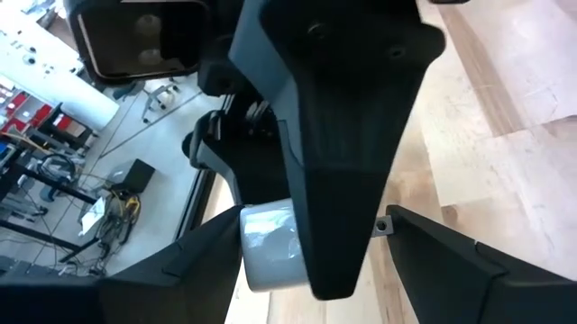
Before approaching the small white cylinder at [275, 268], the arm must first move 1.5 centimeters to the left and 0.5 centimeters down.
